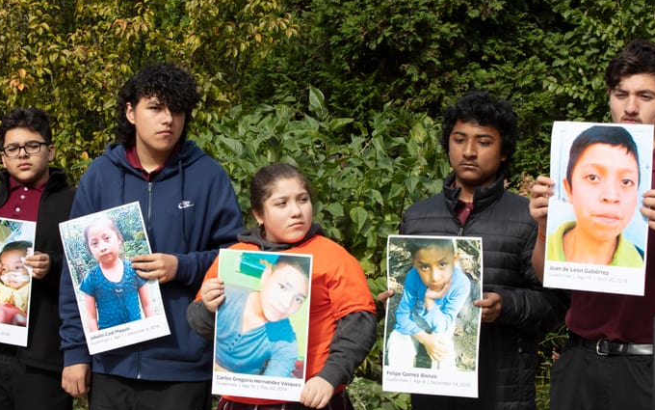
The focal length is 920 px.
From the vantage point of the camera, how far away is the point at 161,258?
344 centimetres

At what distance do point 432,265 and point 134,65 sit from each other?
6.09 m

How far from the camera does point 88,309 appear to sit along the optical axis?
354 centimetres

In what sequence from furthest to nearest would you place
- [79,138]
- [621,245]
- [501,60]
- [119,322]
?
[501,60] → [79,138] → [119,322] → [621,245]

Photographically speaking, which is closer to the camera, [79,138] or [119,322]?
[119,322]

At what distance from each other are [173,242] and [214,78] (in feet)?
16.2

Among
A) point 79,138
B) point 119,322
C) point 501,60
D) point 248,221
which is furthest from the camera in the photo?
point 501,60

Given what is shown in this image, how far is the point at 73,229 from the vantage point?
11.6 feet

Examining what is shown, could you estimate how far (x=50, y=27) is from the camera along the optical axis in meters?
8.70

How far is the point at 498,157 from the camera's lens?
11.4 ft

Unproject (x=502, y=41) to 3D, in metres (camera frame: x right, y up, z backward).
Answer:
(2.02, 1.88, -10.66)

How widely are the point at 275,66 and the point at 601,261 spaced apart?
8.80 metres

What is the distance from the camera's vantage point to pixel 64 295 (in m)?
3.71

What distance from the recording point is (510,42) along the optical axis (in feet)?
35.0

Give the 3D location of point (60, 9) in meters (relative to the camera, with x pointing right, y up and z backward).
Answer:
(-2.70, 1.97, -9.32)

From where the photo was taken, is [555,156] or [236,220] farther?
[236,220]

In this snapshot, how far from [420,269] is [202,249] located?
36.0 inches

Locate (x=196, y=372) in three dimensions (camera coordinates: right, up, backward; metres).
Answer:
(-0.50, -0.64, -3.52)

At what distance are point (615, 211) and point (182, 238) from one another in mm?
1614

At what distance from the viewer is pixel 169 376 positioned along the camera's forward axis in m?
3.48

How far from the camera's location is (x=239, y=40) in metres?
8.36

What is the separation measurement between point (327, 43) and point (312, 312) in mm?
8372

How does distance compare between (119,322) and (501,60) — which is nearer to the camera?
(119,322)
